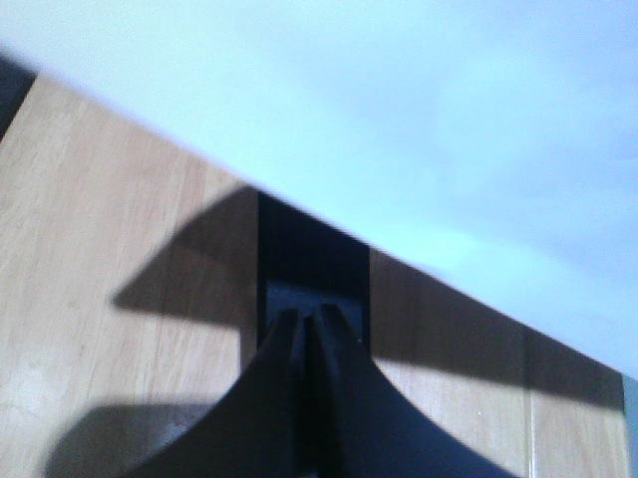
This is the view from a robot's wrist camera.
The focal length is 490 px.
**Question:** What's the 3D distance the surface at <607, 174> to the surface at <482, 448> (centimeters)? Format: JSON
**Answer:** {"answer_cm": 13.8}

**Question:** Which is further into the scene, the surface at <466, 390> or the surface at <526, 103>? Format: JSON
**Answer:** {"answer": "surface at <466, 390>"}

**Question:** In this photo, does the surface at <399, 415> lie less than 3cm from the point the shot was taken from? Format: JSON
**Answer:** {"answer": false}

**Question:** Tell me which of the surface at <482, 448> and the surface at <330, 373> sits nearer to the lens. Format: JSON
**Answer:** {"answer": "surface at <330, 373>"}

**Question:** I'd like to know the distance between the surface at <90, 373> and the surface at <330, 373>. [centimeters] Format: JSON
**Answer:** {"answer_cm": 15.3}

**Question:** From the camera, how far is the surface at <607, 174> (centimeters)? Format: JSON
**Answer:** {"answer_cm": 9.0}

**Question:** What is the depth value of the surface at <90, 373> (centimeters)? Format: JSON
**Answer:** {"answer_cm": 20.3}

